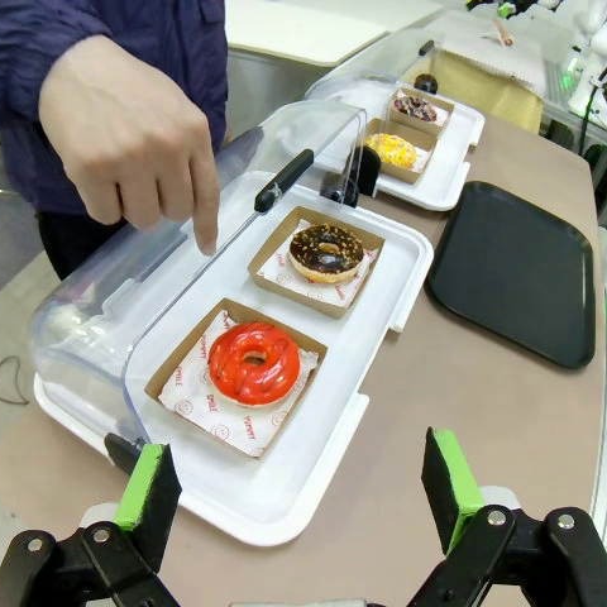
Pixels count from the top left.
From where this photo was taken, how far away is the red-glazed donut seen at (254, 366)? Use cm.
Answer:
roughly 44.3 cm
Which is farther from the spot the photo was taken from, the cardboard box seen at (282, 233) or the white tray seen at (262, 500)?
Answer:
the cardboard box
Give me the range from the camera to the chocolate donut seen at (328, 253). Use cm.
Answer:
roughly 56.0 cm
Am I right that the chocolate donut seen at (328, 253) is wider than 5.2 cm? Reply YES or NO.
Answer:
YES
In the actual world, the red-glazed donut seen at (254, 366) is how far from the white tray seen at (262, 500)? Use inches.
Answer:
roughly 5.1 in
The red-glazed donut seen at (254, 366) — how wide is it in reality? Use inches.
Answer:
roughly 3.5 in
